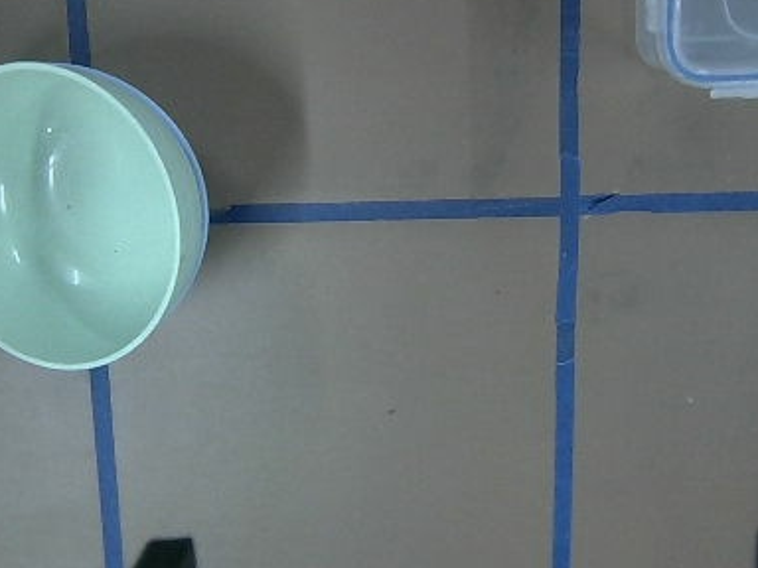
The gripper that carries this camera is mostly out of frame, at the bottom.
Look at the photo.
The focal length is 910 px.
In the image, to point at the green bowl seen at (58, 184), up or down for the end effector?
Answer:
up
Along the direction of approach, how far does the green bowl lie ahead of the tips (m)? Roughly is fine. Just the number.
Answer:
0.30
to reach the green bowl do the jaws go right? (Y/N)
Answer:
N
